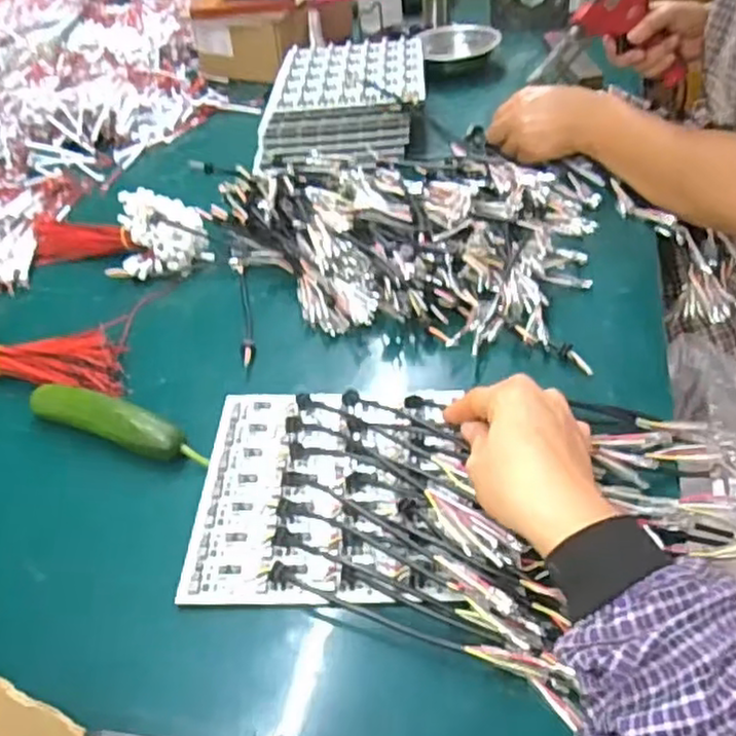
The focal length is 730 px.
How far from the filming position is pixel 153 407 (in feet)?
1.820

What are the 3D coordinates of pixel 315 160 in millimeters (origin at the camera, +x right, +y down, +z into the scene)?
(-58, -228, 798)

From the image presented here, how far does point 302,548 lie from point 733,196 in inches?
18.78

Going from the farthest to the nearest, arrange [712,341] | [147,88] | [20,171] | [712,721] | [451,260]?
[147,88] → [20,171] → [712,341] → [451,260] → [712,721]

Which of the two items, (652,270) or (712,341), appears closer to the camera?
(652,270)

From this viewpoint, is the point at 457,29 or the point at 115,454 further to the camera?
the point at 457,29

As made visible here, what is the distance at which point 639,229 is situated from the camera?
0.684 meters

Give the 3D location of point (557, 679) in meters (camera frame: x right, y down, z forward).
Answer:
(0.097, 0.160, 0.371)

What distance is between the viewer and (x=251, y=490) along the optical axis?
487 mm

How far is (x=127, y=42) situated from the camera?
1.159 meters

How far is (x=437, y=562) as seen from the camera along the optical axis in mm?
415

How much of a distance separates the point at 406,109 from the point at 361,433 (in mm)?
430

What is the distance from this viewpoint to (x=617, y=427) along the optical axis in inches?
19.45

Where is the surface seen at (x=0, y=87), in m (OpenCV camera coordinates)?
(-0.501, -0.382, 0.990)

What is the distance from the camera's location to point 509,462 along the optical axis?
39.9 cm

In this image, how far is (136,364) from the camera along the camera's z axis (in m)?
0.605

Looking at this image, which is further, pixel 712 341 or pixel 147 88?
pixel 147 88

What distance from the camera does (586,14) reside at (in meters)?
0.826

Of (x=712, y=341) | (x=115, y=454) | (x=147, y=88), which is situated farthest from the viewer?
(x=147, y=88)

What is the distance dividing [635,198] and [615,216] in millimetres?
32

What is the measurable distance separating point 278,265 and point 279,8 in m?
0.504

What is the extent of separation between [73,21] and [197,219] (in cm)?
69.3

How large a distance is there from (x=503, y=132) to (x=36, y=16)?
2.578ft
